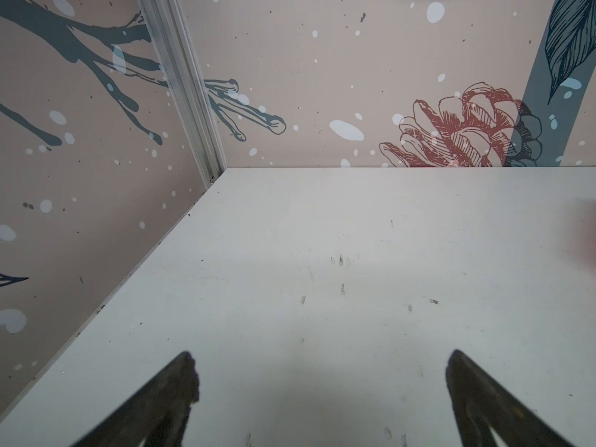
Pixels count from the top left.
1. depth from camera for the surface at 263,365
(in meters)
0.204
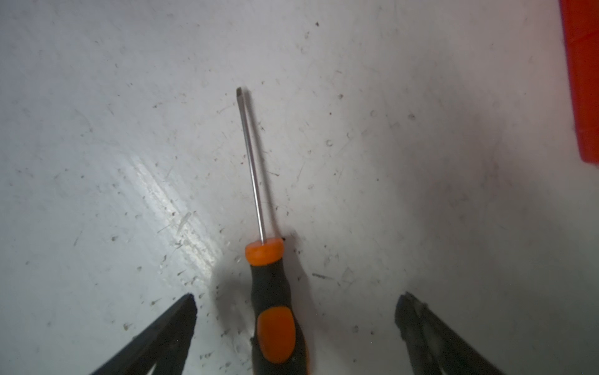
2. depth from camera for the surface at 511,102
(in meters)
0.120
